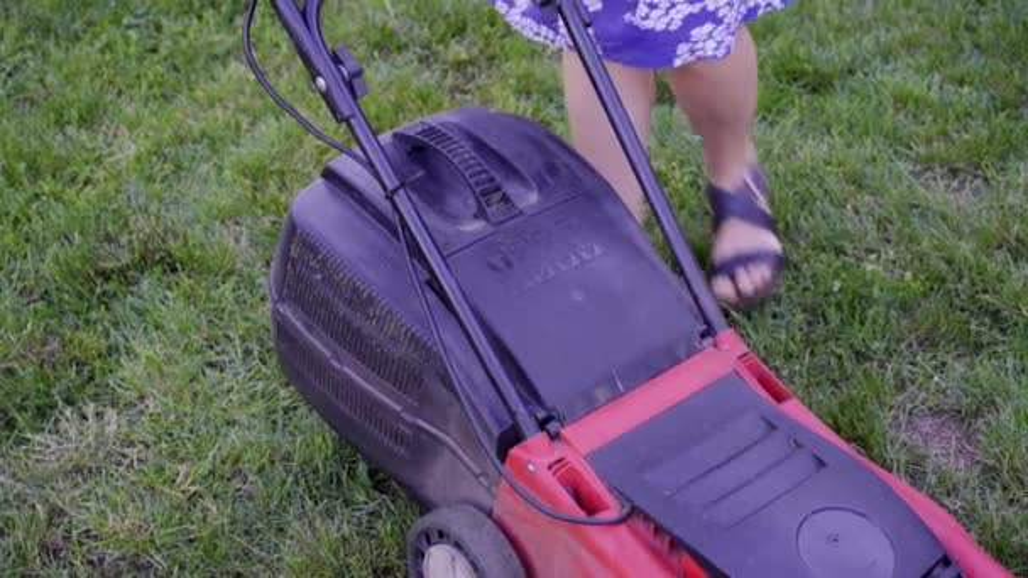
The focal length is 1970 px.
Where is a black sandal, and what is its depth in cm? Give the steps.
Pixel: (753, 215)
Opposite edges: (746, 171), (753, 305)
Size in the image = sqrt((753 - 746)^2 + (305 - 171)^2) = 134 px
Actual size: about 17.0 cm
Depth = focal length * actual size / size in the image = 1970 * 17.0 / 134 = 249.9 cm
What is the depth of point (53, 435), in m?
2.344
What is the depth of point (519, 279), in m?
2.005
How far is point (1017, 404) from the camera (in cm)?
226.8
